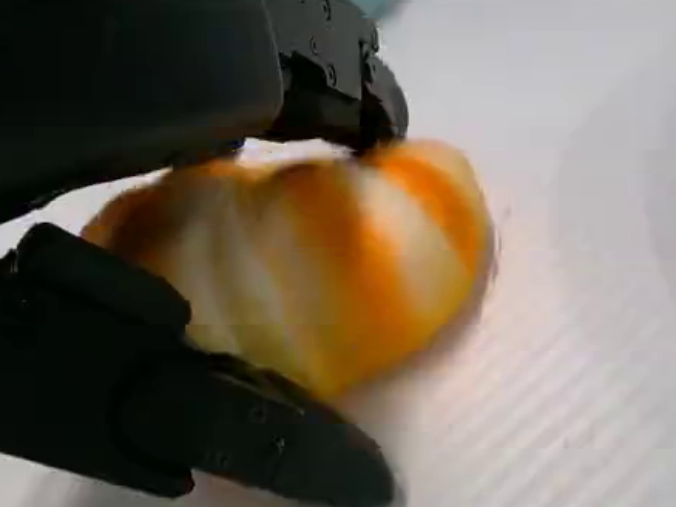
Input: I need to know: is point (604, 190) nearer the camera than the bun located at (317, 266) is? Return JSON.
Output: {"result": false}
